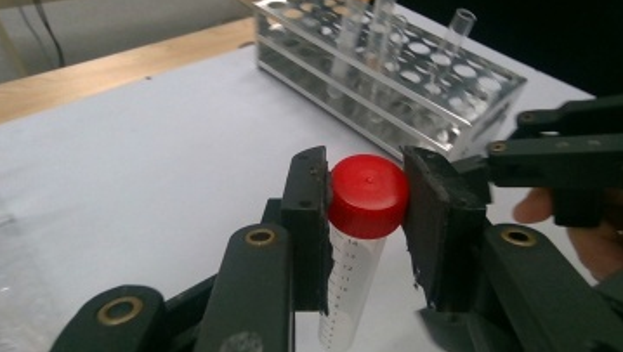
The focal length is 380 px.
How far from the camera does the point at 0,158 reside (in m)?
0.302

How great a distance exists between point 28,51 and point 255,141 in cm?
156.8

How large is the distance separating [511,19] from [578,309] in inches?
42.87

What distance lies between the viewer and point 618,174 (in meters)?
0.137

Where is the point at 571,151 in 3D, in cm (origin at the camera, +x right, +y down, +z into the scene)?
(10.0, -0.9, 14.0)

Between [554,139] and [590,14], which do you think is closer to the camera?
[554,139]

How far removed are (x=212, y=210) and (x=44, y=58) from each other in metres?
1.632

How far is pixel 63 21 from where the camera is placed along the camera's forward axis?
187.0 cm

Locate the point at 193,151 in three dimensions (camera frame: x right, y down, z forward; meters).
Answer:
(-0.100, -0.021, 0.324)

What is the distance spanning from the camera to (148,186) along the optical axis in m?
0.294

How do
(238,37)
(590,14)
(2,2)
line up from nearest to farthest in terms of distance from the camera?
1. (238,37)
2. (590,14)
3. (2,2)

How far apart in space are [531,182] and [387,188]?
91 mm

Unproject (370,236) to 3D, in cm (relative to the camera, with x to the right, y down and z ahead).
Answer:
(1.6, 1.6, 10.1)

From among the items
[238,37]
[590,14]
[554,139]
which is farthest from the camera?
[590,14]

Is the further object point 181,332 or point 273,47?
point 273,47

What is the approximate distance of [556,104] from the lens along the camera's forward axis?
1.384ft

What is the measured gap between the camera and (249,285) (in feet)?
0.199

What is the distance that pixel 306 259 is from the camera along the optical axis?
8.0 cm

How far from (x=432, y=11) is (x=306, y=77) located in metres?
0.946

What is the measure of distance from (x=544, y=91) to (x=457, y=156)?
24.8 cm

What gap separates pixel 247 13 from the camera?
210.7 cm

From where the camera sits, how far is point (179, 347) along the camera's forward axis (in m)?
0.063
